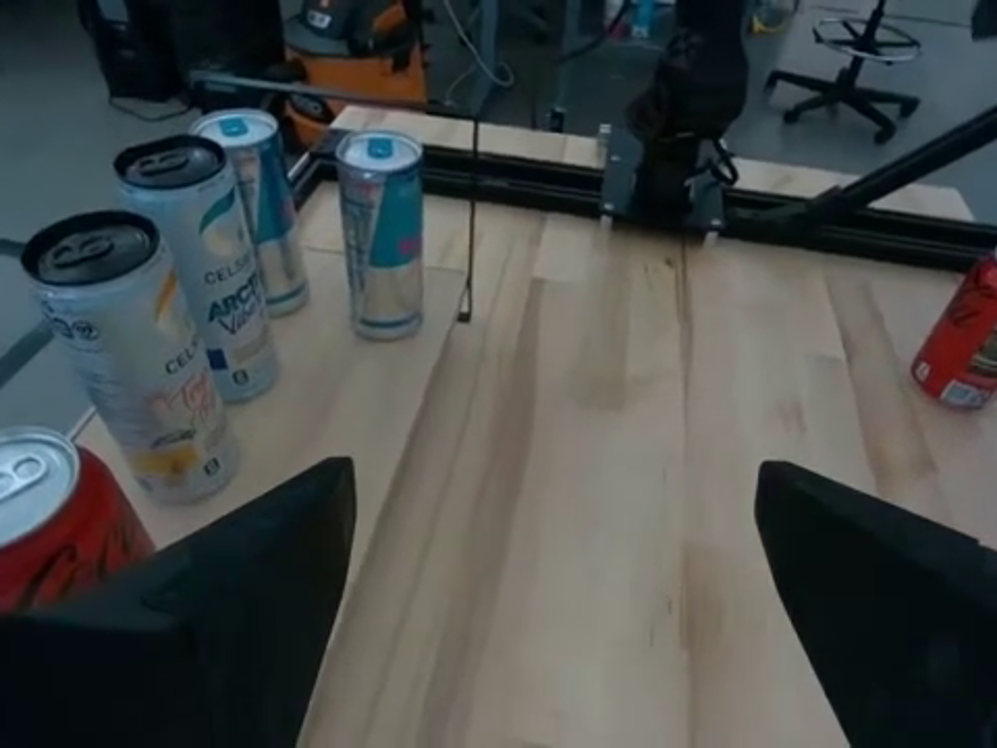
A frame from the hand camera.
Edge to edge, the Red Bull can @ (376, 158) spans 50 millimetres.
Seen from the camera, the silver can @ (179, 183) lies at a depth of 327 millimetres.
In the real scene, the Red Bull can @ (376, 158) and the silver can @ (179, 183) are separated by 115 millimetres, point to point.
Taking its longest dimension, the Red Bull can @ (376, 158) measures about 138 millimetres.
Looking through the camera, the Red Bull can @ (376, 158) is about 399 millimetres away.
